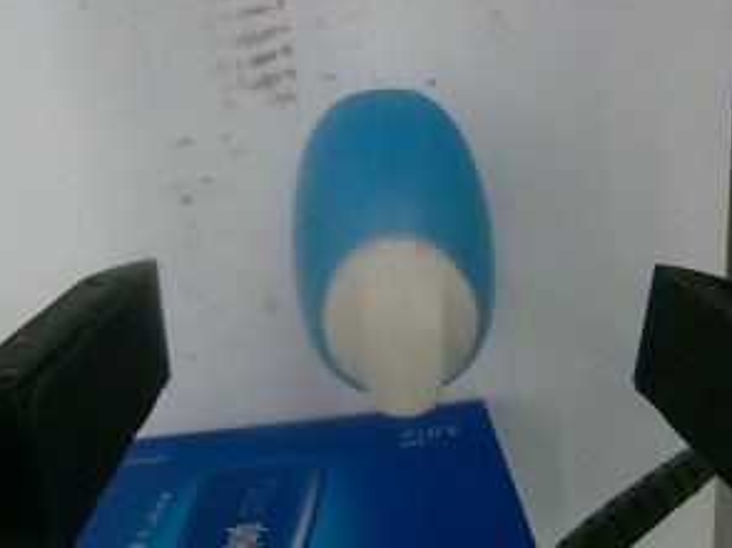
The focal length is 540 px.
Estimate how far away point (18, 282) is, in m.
0.320
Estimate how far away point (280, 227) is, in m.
0.304
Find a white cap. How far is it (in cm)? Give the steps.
Pixel: (399, 330)
Opposite edges: (344, 262), (455, 373)
Size in the image = √((455 - 344)² + (373 - 262)²) = 157 px
Physical size ≈ 3.3 cm
Distance = focal length · physical size / size in the image = 540 · 3.3 / 157 = 11.4 cm
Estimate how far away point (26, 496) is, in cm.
6.2
